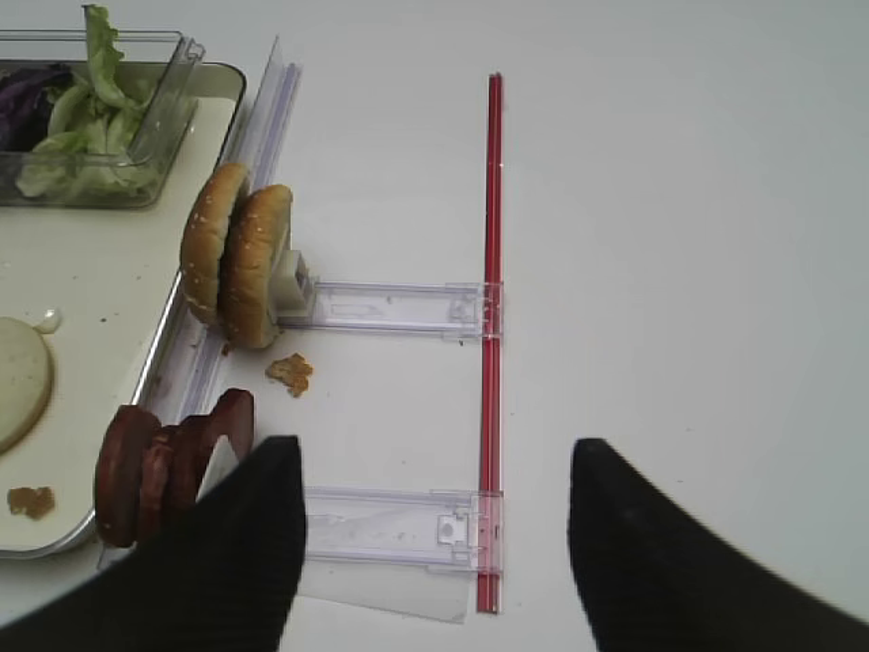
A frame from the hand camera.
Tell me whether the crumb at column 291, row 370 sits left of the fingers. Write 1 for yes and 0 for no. 1
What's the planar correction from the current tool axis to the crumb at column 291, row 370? 82 mm to the left / 99 mm down
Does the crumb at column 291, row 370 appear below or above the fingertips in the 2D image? above
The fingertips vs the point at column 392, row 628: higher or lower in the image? higher
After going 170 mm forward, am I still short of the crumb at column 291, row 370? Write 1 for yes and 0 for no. 1
